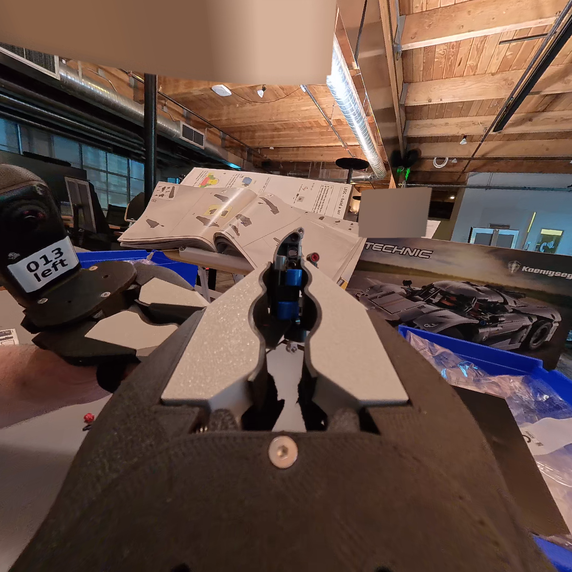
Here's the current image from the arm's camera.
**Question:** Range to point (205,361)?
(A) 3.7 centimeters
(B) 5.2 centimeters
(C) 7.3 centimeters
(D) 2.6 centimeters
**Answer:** (C)

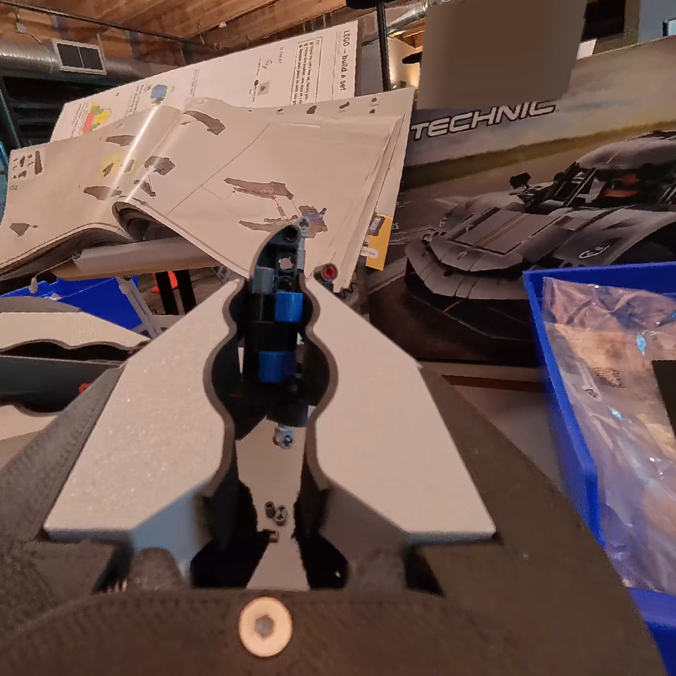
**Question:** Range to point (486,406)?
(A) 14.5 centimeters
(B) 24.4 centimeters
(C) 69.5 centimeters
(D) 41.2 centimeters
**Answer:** (D)

